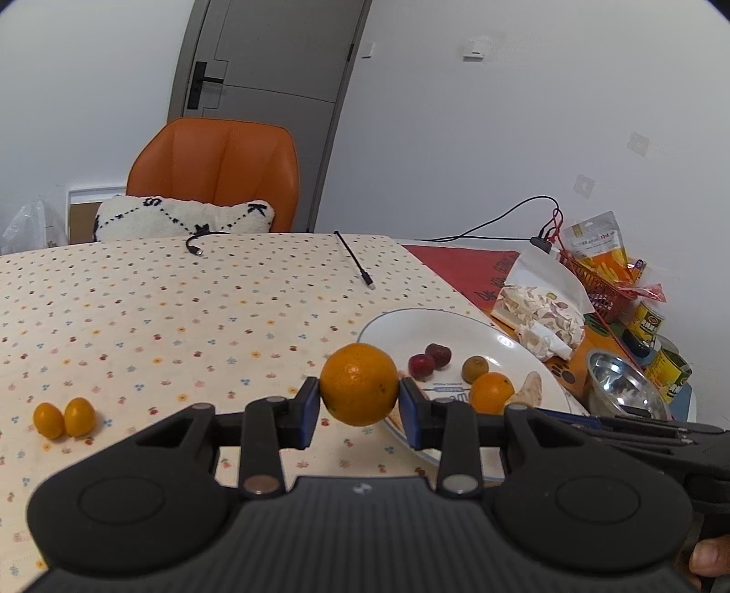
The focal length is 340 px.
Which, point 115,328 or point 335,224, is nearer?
point 115,328

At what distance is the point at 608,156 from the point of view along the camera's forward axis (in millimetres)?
636

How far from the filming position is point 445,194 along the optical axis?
1.14 metres

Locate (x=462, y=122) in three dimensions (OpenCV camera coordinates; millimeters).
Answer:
(351, -628, 1016)

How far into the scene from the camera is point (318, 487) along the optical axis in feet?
0.19

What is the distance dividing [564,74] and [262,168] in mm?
904

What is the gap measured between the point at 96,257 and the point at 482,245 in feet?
3.27

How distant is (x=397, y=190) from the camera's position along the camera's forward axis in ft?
4.38

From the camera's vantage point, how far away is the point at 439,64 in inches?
41.20

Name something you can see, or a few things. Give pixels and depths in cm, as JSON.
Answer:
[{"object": "tablecloth", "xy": [183, 319], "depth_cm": 30.1}, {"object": "plate", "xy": [402, 319], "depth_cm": 33.5}, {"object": "orange chair", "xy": [219, 169], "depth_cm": 81.7}, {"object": "red basket", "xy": [593, 283], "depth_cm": 62.8}]

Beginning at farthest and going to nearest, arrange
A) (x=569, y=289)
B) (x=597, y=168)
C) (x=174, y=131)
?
(x=174, y=131), (x=597, y=168), (x=569, y=289)

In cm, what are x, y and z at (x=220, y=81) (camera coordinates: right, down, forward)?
(-65.5, -103.7, 123.1)

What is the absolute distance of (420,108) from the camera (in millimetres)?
1166

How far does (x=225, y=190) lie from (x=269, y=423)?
0.89 meters

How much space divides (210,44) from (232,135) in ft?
2.78

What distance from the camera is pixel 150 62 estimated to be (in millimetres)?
1000

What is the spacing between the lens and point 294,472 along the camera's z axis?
0.20 metres

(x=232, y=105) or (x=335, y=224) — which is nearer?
(x=232, y=105)
